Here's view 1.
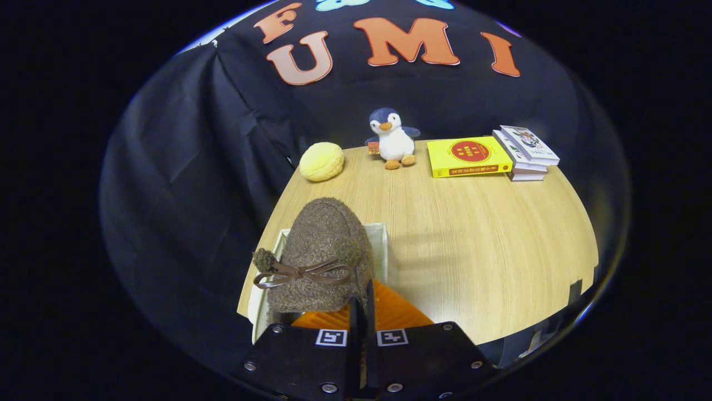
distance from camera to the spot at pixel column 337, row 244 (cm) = 14
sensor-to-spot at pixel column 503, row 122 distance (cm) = 53
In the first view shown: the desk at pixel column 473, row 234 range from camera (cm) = 37
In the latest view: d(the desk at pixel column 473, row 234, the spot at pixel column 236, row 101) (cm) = 117
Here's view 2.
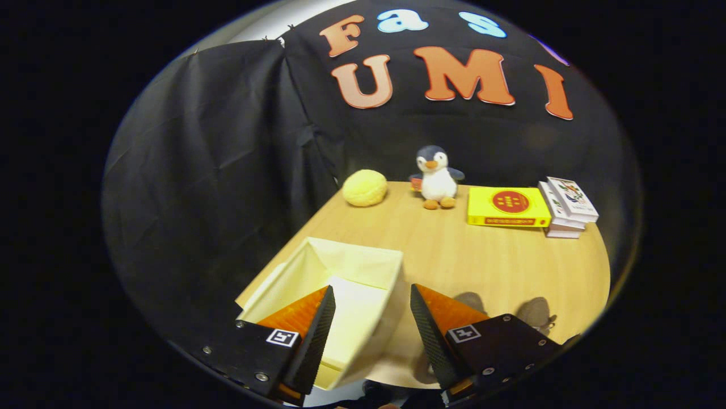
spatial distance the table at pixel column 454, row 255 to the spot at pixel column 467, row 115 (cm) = 59
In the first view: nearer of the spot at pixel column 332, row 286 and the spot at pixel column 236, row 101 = spot at pixel column 332, row 286
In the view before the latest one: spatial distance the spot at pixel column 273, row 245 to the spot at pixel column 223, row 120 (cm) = 78
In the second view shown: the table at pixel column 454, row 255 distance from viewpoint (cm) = 42
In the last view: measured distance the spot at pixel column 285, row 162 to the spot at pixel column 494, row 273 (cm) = 108
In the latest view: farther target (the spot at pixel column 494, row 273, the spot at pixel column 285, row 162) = spot at pixel column 285, row 162
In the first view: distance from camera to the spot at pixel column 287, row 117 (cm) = 80
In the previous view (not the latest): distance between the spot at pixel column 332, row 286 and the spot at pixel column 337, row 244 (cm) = 4
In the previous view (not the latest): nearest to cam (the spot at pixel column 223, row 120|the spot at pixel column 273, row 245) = spot at pixel column 273, row 245
